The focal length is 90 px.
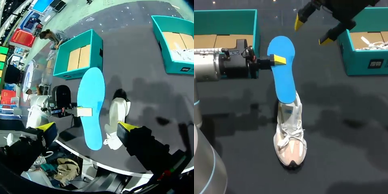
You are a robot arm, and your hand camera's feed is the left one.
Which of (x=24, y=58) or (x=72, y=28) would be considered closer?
(x=72, y=28)

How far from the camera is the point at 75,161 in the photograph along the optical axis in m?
1.180

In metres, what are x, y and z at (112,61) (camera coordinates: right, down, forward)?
(0.101, -0.222, 0.508)

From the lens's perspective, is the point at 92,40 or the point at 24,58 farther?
the point at 24,58

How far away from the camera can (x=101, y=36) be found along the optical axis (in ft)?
1.835

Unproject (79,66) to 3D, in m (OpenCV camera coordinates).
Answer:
(-0.137, -0.241, 0.646)

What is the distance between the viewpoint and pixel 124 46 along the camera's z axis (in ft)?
1.517

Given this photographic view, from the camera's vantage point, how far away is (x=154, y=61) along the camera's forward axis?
367 mm

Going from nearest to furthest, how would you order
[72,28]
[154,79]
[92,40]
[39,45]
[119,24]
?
[154,79] < [92,40] < [119,24] < [72,28] < [39,45]

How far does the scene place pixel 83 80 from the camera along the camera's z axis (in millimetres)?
251

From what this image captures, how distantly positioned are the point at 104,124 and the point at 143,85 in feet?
1.043

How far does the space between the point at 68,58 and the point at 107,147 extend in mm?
803

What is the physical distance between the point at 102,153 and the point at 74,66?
70.2 centimetres

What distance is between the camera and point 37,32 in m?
4.253

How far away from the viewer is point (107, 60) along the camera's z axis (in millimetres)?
525

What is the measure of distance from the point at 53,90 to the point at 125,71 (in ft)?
1.284

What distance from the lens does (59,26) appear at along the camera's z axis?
8.448ft

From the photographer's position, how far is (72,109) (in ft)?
0.780

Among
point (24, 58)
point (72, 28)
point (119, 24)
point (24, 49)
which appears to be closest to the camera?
point (119, 24)

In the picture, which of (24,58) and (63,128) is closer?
(63,128)

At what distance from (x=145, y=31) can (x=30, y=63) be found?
6413mm

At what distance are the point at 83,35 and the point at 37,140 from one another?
657 millimetres

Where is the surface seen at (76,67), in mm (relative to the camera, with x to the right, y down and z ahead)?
(-165, -245, 662)
